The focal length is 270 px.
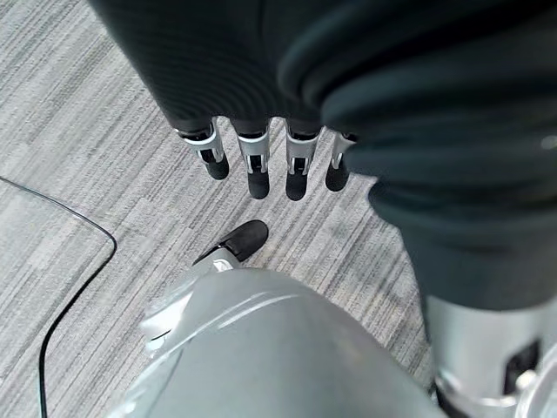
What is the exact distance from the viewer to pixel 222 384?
115 millimetres

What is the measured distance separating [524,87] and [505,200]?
23 millimetres

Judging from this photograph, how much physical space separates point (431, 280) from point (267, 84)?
2.95 inches

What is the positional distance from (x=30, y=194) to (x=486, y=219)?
0.774 metres

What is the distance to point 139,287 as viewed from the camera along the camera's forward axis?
1.859 feet

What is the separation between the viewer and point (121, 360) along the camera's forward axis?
0.557 metres

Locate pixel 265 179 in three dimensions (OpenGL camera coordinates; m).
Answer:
(-0.014, 0.033, -0.200)

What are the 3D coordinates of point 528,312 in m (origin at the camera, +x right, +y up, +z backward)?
(0.066, -0.024, -0.073)

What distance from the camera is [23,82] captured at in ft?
1.921

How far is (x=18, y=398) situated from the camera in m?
0.528

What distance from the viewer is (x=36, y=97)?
0.586m

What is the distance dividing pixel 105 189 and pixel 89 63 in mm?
286

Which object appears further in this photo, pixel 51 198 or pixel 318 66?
pixel 51 198

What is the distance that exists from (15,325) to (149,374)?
0.614 metres

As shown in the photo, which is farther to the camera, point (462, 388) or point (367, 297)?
point (367, 297)

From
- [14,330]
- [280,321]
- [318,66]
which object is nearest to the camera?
[318,66]

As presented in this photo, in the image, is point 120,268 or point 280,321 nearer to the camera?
point 280,321

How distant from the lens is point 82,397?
543mm

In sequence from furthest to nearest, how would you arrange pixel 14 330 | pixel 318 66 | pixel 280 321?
pixel 14 330, pixel 280 321, pixel 318 66

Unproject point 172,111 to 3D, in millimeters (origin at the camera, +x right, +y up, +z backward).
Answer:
(-41, 41, -99)

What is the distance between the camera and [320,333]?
0.439 feet

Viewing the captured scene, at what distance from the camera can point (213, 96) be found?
0.086 m

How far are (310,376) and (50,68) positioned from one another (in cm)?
81.6
